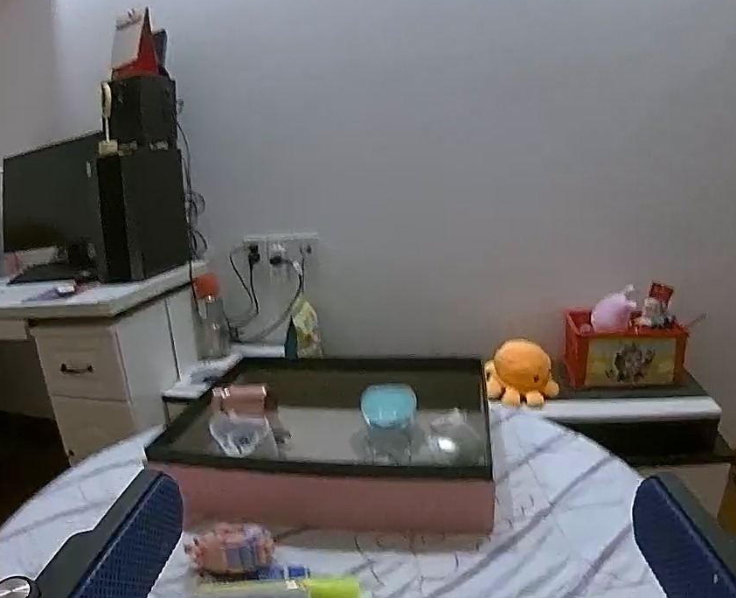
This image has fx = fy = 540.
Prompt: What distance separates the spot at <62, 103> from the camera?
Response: ~1.69 m.

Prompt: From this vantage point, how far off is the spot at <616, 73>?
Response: ~1.33 m.

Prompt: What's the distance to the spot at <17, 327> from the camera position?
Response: ~1.24 m.

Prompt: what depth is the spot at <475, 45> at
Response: ~1.39 m.

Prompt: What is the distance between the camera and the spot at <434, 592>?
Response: ~0.30 m.

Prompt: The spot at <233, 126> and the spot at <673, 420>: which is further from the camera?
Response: The spot at <233, 126>.

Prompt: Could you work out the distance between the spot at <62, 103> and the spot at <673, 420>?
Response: ~2.21 m.

